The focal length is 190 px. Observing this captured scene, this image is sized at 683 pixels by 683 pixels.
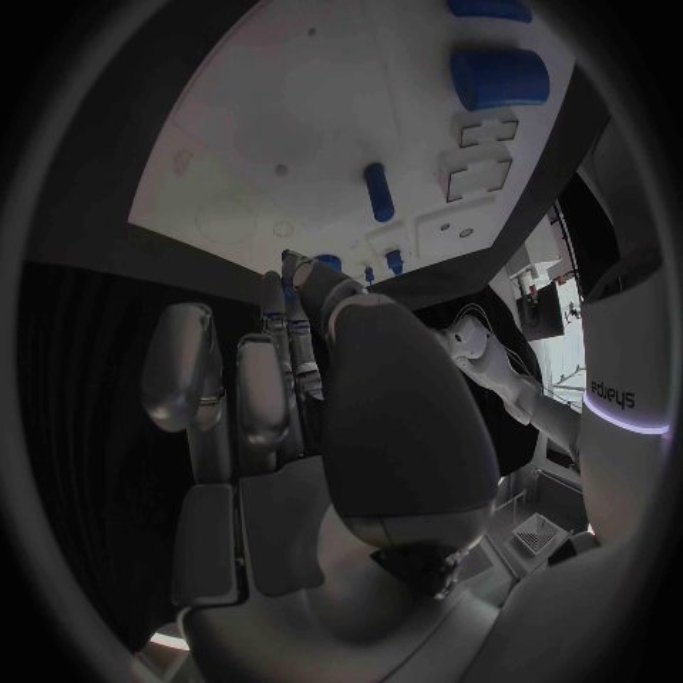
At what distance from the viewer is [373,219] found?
8.18 inches

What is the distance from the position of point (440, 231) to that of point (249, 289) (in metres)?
0.31

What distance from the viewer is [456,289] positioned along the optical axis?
0.56 metres

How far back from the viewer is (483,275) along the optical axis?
1.515 feet

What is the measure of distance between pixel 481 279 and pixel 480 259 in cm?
20.1

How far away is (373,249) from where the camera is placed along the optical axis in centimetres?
26.3

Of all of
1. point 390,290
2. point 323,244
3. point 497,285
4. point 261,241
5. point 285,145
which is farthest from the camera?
point 497,285

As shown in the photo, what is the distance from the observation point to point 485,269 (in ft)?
1.38

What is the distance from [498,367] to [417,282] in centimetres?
28.6

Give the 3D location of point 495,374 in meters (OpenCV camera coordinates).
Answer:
(0.415, 0.072, 0.394)

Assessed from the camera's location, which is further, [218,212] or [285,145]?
[218,212]

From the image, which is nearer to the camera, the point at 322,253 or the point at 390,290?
the point at 322,253

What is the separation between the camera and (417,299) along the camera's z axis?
594 millimetres

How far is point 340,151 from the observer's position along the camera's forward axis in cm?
10.9

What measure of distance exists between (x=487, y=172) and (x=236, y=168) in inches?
8.32

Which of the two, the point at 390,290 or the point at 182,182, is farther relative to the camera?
the point at 390,290

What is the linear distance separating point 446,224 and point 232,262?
28.9cm

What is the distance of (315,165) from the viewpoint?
0.384 ft

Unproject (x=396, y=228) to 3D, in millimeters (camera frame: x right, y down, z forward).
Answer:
(77, -116, 225)

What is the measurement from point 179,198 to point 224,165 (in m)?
0.05

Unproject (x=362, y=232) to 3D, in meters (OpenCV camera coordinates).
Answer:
(0.032, -0.110, 0.227)

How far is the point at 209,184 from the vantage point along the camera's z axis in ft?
0.38

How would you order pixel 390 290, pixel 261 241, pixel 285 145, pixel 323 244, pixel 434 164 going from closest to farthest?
1. pixel 285 145
2. pixel 434 164
3. pixel 261 241
4. pixel 323 244
5. pixel 390 290
